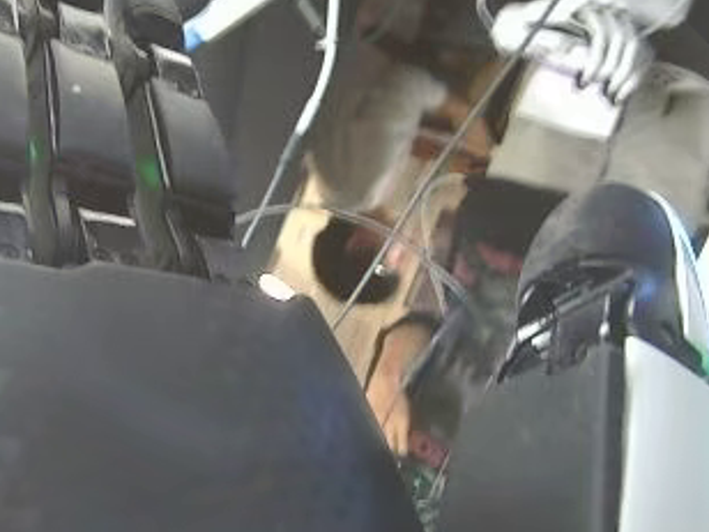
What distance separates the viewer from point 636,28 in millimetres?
1064

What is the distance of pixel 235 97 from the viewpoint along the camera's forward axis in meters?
1.05

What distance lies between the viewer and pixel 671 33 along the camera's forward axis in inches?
42.12

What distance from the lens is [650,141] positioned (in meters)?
1.51

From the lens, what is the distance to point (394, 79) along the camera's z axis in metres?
1.80
